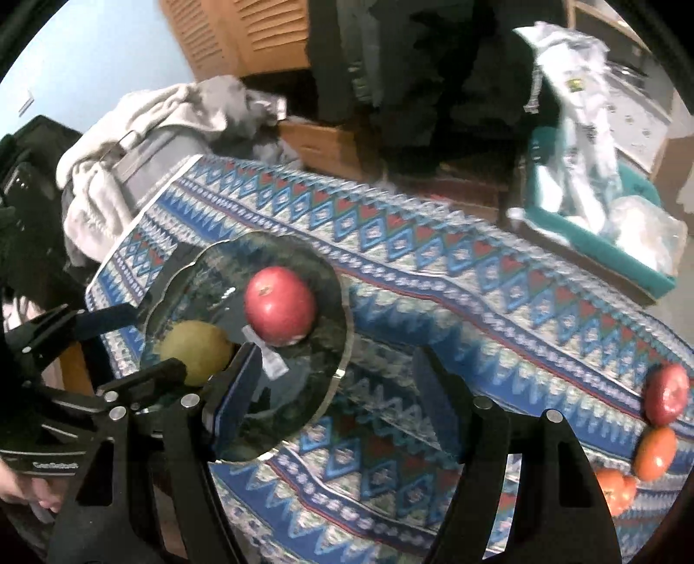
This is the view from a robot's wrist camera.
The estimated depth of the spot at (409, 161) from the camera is 694 millimeters.
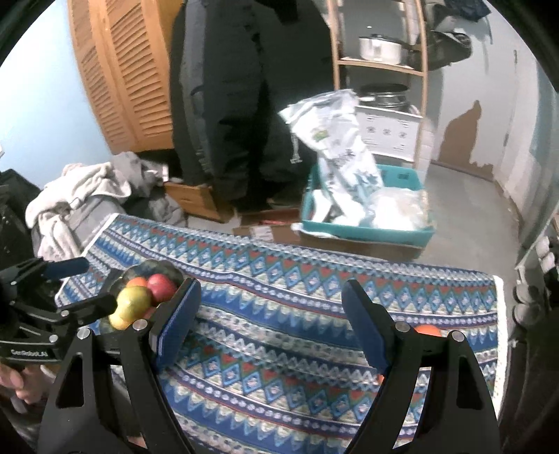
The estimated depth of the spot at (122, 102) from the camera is 697 millimeters.
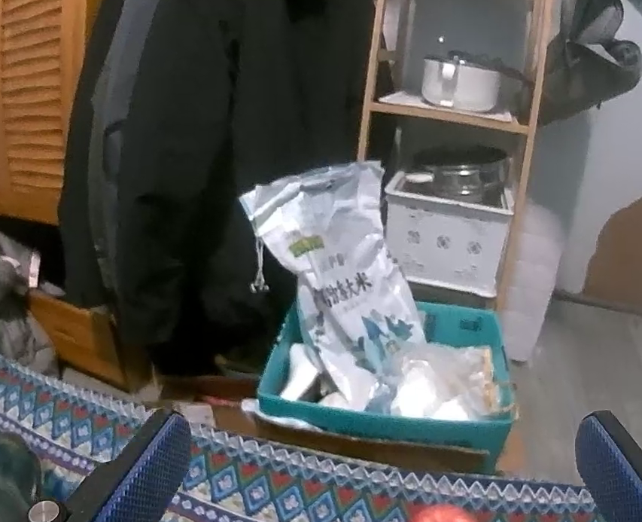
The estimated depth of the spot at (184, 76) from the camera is 635 millimeters.
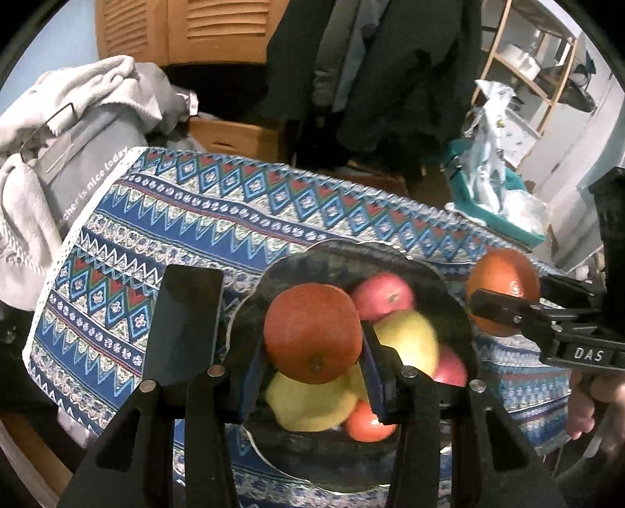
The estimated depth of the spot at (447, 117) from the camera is 412 millimeters.
